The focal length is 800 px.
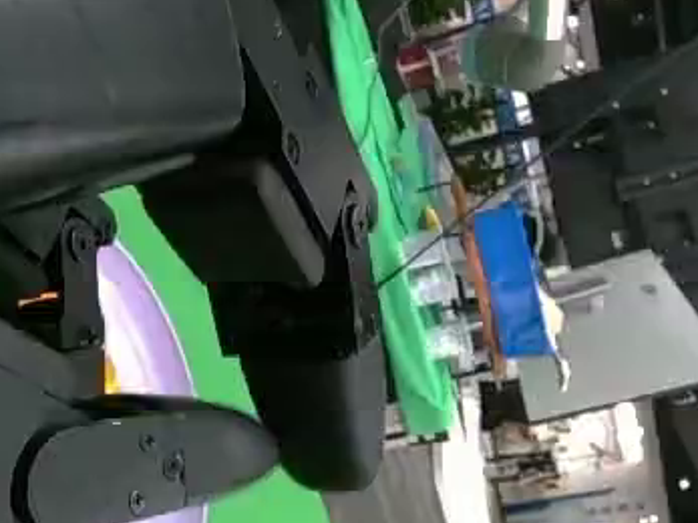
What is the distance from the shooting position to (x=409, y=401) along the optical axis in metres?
1.183

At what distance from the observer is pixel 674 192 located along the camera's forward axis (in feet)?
8.141

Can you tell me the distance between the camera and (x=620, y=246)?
249.8cm

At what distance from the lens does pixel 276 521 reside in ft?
1.950

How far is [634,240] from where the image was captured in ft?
8.179

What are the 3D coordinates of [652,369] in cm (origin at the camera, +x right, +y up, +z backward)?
(54.1, -19.7, -147.1)

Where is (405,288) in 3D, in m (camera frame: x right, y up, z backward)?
(0.076, -0.040, -1.131)

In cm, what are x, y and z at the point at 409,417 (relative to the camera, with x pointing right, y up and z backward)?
(8.9, -23.6, -119.4)

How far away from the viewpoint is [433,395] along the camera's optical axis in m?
1.193

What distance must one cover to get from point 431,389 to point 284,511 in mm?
596

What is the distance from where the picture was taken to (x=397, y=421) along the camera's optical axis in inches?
47.55

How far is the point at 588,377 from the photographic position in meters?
1.500

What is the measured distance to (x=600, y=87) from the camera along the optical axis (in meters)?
2.671
